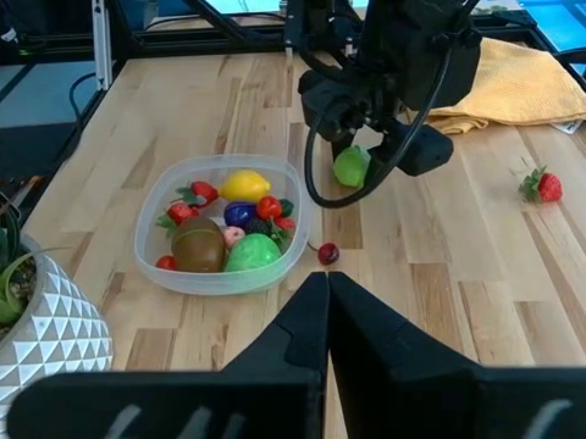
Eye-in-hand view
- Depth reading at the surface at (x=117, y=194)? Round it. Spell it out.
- Forty-nine centimetres.
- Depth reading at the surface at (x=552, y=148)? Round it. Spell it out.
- Fifty centimetres.
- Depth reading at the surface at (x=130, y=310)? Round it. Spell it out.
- Thirty-eight centimetres.
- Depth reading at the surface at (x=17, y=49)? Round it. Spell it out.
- Seventy-three centimetres.
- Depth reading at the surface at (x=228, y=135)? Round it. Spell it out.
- Fifty-six centimetres.
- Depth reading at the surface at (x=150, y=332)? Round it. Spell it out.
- Thirty-seven centimetres.
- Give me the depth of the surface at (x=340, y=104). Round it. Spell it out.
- Thirty-seven centimetres.
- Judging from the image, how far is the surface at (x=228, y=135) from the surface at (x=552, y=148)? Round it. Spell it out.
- Forty-two centimetres.
